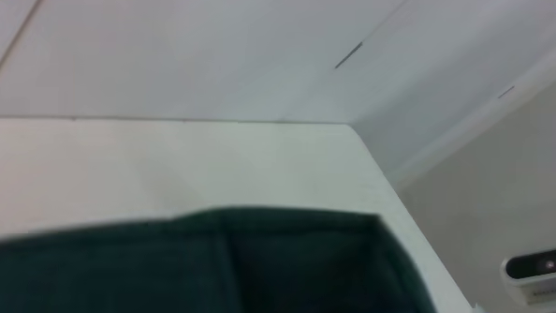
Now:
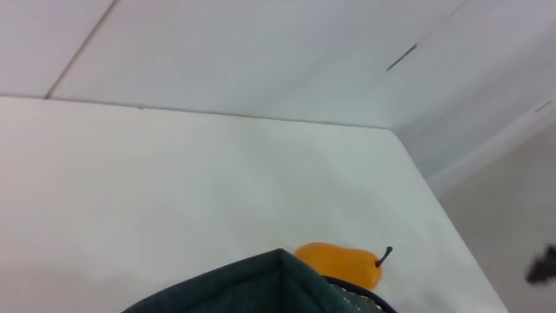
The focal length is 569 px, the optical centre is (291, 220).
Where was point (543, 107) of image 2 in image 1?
[504, 94]
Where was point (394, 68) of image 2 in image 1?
[341, 66]
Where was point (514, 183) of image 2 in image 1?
[479, 169]
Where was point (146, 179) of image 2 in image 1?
[77, 193]
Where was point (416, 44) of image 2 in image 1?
[361, 42]
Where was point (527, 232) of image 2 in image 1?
[493, 218]
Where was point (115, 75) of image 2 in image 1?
[38, 88]
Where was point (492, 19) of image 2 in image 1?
[438, 14]
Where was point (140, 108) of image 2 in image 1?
[72, 118]
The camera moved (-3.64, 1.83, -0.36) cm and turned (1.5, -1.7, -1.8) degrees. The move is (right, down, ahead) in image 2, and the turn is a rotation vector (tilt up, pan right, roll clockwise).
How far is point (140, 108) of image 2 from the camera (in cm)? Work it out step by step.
Same point in image 1: (72, 118)
Lens distortion: small
Without the rotation = (72, 118) rotated by (-1.5, 1.7, 1.8) degrees = (95, 128)
Shift in x = 95 − 140 = -45 px
Pixels from centre = 95 − 291 = -196 px
Depth = (focal length × move right − pixels from centre × move ahead) / shift = (569 × (-3.64) − (-196) × (-0.36)) / (-45) = (-2071.16 − 70.56) / (-45) = -2141.72 / (-45) = 47.6 cm
